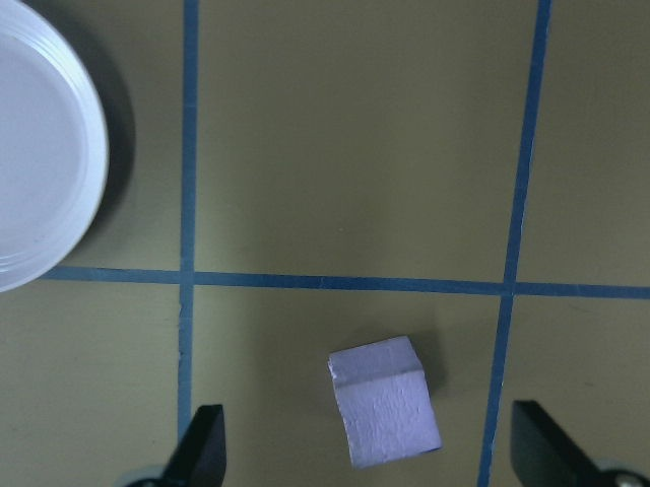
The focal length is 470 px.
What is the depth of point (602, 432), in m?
0.37
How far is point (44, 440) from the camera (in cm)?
34.9
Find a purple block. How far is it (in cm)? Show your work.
Position in the image: (378, 377)
Endpoints: (370, 343), (398, 458)
Size in the image = √((398 − 370)² + (458 − 343)²) = 118 px
Real size ≈ 7.9 cm
Depth = focal length × real size ÷ size in the image = 470 × 7.9 ÷ 118 = 31.5 cm
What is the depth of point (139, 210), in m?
0.32
